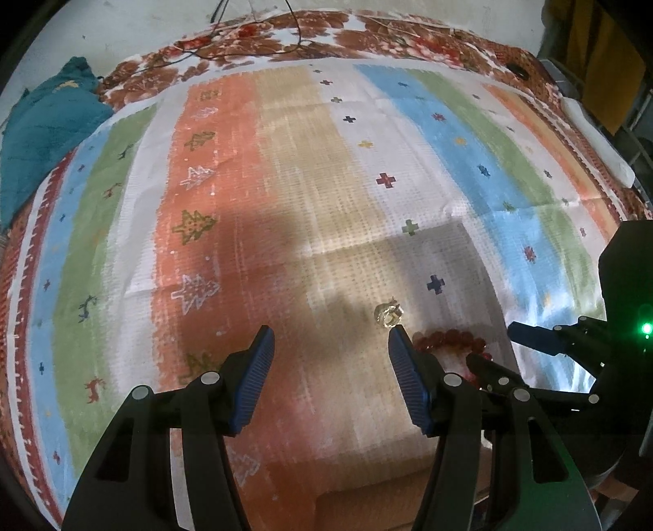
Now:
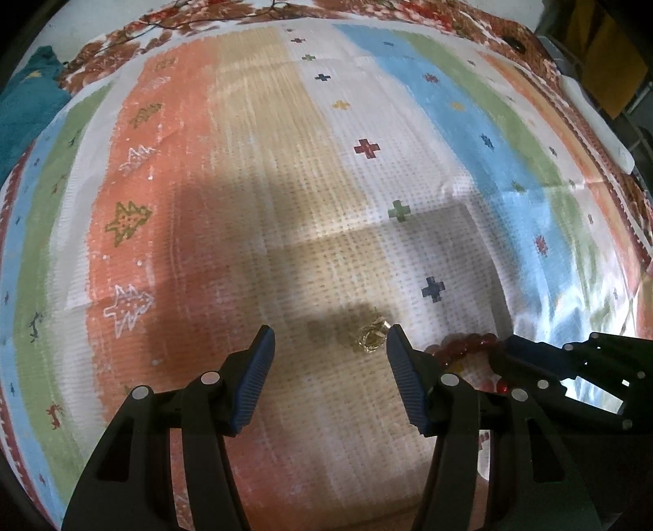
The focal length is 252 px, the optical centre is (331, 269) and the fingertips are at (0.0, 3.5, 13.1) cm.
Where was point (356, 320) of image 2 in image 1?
[378, 305]
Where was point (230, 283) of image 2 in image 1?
[284, 276]
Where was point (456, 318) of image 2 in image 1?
[454, 307]
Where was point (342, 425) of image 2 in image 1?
[367, 385]
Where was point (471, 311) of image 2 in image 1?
[467, 302]
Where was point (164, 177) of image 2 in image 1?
[225, 194]
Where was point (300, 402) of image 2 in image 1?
[336, 364]
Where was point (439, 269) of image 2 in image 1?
[441, 269]
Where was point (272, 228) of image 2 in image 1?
[316, 238]
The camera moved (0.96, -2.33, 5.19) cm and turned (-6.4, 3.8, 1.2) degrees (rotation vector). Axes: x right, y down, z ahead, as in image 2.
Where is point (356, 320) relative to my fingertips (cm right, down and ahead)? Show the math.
In image 1: (378, 305)
Lens distortion: small
Corrected for the turn = (378, 305) rotated by (6.4, -3.8, -1.2) degrees = (361, 276)
Parallax in y = 276 − 320 = -44 px
Pixels from centre = 276 − 269 = 7 px
Depth = (focal length × move down − pixels from centre × move ahead) / parallax = (252 × (-2.33) − 7 × 5.19) / (-44) = (-587.16 − 36.33) / (-44) = -623.49 / (-44) = 14.2 cm
Right of the camera = (x − centre x) × depth / focal length = (356 − 331) × 14.2 / 252 = 1.4 cm
Down from the camera = (y − centre y) × depth / focal length = (320 − 269) × 14.2 / 252 = 2.9 cm
Offset = (right, down, depth) − fingertips = (1.4, 2.9, 14.2) − (0.0, 3.5, 13.1) = (1.4, -0.6, 1.1) cm
Between the fingers? maybe
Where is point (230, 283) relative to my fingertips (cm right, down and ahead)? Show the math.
In image 1: (284, 276)
Lens distortion: too large to triangulate
Estimated depth ≈ 13.5 cm
Right of the camera ≈ -5.7 cm
Down from the camera ≈ 0.8 cm
Offset = (right, down, depth) − fingertips = (-5.7, 0.8, 13.5) − (0.0, 3.5, 13.1) = (-5.7, -2.7, 0.4) cm
Between the fingers? no
